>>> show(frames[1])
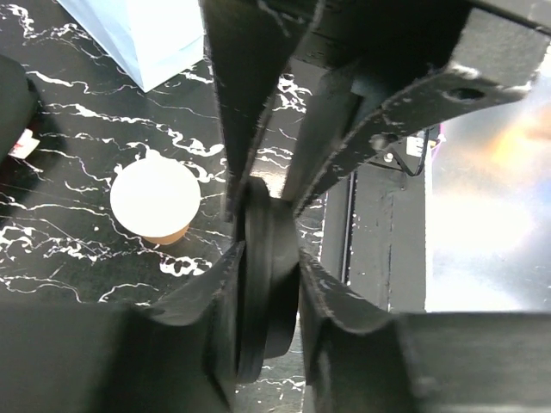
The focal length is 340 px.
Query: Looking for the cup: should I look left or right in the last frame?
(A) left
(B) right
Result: (A) left
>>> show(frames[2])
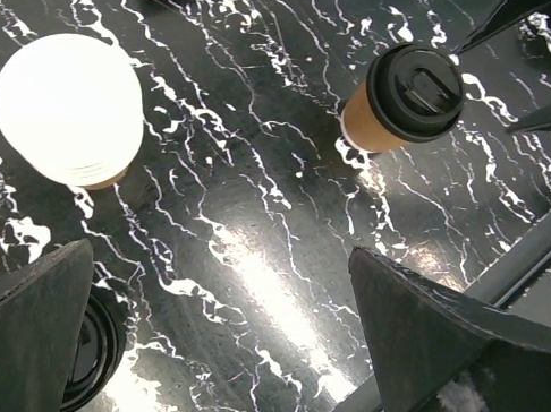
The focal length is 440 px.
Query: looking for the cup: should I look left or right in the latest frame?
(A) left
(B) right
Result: (B) right
